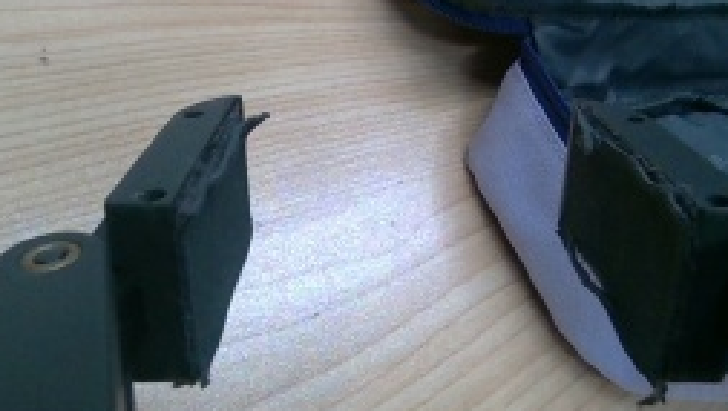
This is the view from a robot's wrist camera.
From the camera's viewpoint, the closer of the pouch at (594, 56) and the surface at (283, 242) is the surface at (283, 242).
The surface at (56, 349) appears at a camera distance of 6.2 cm.
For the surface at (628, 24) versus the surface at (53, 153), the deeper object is the surface at (628, 24).
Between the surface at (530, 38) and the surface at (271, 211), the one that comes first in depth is the surface at (271, 211).
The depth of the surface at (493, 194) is 20.2 cm.
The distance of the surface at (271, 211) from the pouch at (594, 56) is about 14.3 cm.
